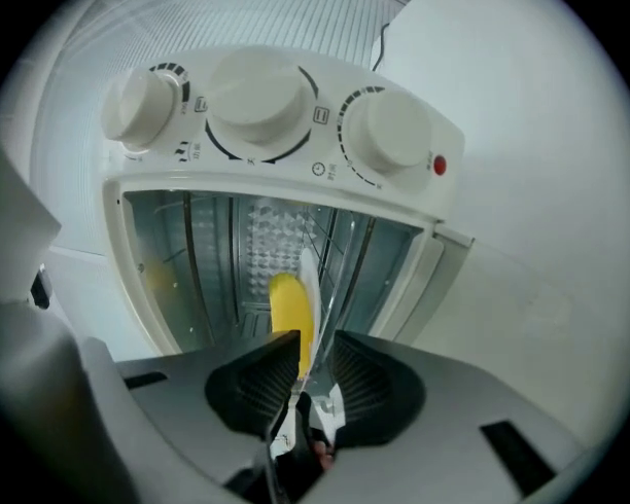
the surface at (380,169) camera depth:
3 inches
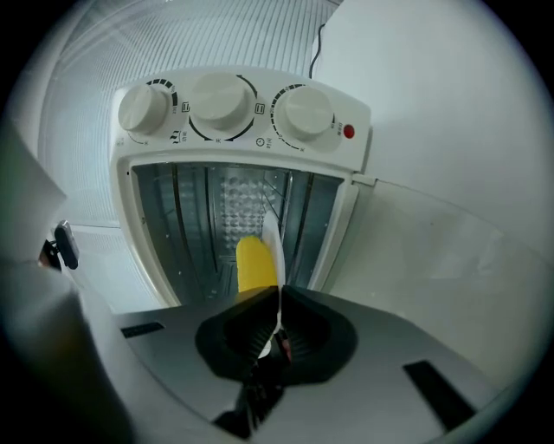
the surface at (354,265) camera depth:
6 inches
